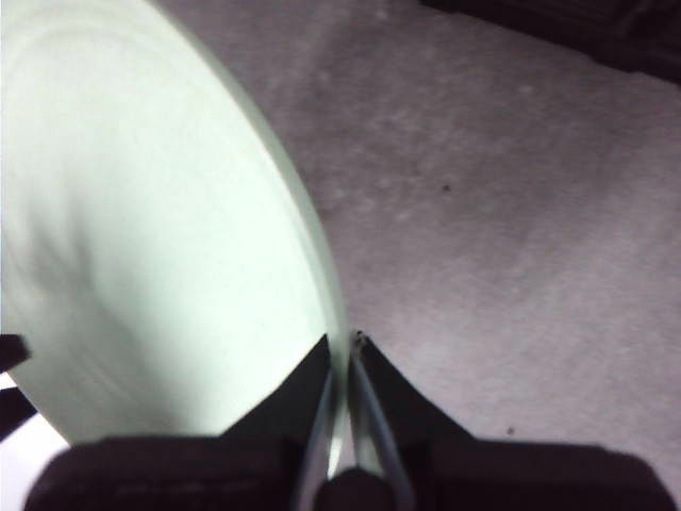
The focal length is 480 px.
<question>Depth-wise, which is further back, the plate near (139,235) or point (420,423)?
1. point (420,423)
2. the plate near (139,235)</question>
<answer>2</answer>
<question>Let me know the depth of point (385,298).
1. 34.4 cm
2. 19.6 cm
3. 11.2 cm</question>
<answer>1</answer>
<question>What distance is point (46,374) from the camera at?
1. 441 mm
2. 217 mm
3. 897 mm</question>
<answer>2</answer>
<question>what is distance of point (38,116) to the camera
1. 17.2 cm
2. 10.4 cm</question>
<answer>1</answer>
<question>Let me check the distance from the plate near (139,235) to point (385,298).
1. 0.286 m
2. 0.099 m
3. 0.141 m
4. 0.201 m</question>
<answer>4</answer>
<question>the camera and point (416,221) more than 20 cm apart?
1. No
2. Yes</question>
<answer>2</answer>
